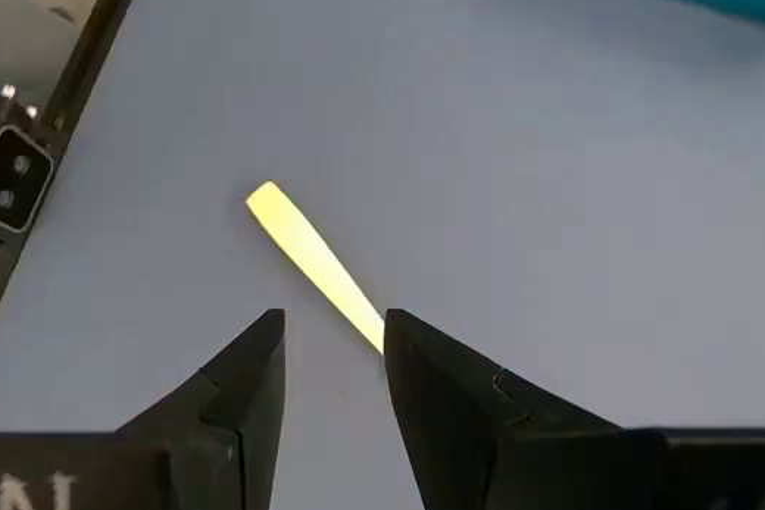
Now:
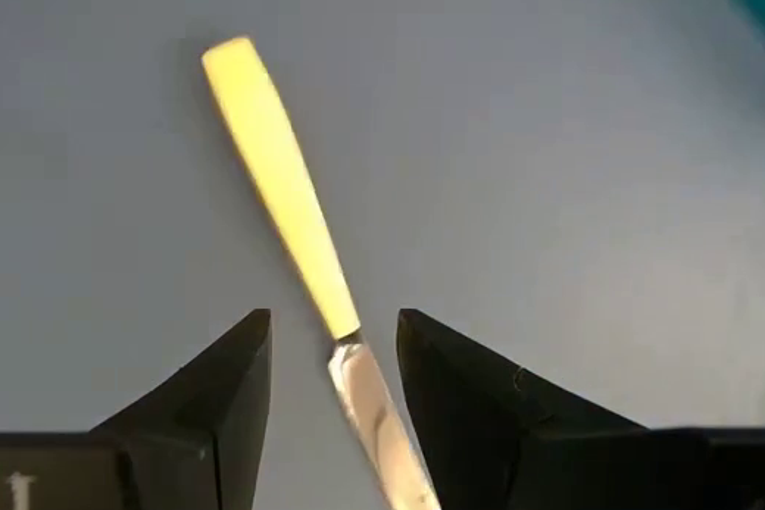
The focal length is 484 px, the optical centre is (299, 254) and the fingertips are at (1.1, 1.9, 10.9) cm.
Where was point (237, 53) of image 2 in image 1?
[266, 192]
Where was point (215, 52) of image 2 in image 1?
[253, 195]
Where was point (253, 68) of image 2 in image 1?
[280, 198]
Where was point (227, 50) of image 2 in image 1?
[260, 191]
